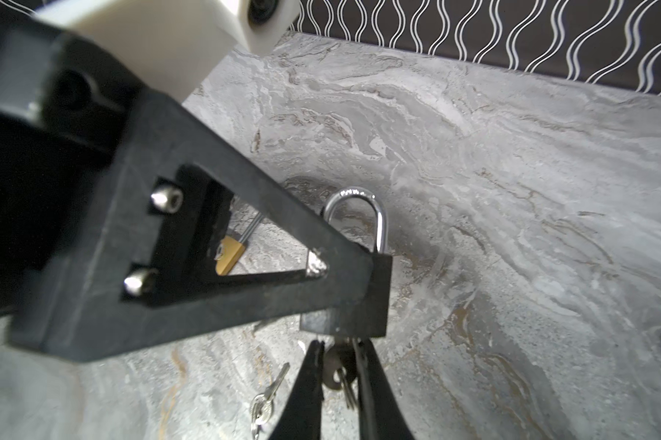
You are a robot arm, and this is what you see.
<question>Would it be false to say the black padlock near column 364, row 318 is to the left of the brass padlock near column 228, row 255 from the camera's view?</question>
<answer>Yes</answer>
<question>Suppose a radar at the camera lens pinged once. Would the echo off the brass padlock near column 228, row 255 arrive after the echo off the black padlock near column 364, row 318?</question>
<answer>Yes</answer>
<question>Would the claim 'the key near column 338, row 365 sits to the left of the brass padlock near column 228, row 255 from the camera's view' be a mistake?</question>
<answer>Yes</answer>
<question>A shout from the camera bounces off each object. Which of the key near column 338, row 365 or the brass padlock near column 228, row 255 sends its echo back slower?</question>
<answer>The brass padlock</answer>
